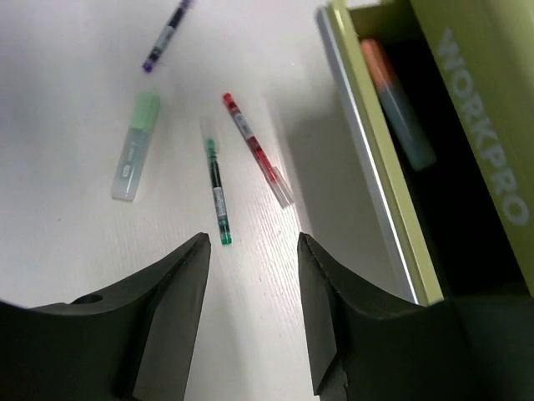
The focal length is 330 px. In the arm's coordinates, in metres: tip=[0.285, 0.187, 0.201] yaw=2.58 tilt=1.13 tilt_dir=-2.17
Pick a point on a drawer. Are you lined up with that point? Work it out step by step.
Drawer: at (449, 248)
Going straight down, the gripper lands at: (244, 265)
Gap right in the image ≈ 0.162 m
Gap up in the image ≈ 0.011 m
Image right, in the arm's axes = (cos(yaw), sin(yaw)) = (cos(2.58), sin(2.58)) = (-0.846, 0.533)
Image up, in the arm's axes = (-sin(yaw), cos(yaw)) = (-0.533, -0.846)
Move = gap right × image right + gap up × image up = 0.162 × (-0.846, 0.533) + 0.011 × (-0.533, -0.846) = (-0.143, 0.077) m
Goal = tip + move = (0.285, 0.187) + (-0.143, 0.077) = (0.142, 0.264) m
Distance to move = √((-0.143)² + 0.077²) = 0.162 m
Lined up (within 0.02 m)? 0.162 ≥ 0.02, so no
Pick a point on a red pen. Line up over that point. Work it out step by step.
Red pen: at (282, 192)
Going straight down, the gripper lands at: (244, 265)
Gap right in the image ≈ 0.038 m
Gap up in the image ≈ 0.076 m
Image right, in the arm's axes = (cos(yaw), sin(yaw)) = (cos(2.58), sin(2.58)) = (-0.846, 0.533)
Image up, in the arm's axes = (-sin(yaw), cos(yaw)) = (-0.533, -0.846)
Move = gap right × image right + gap up × image up = 0.038 × (-0.846, 0.533) + 0.076 × (-0.533, -0.846) = (-0.073, -0.044) m
Goal = tip + move = (0.285, 0.187) + (-0.073, -0.044) = (0.212, 0.143) m
Distance to move = √((-0.073)² + (-0.044)²) = 0.085 m
Lined up to begin with (within 0.02 m)? 0.085 ≥ 0.02, so no
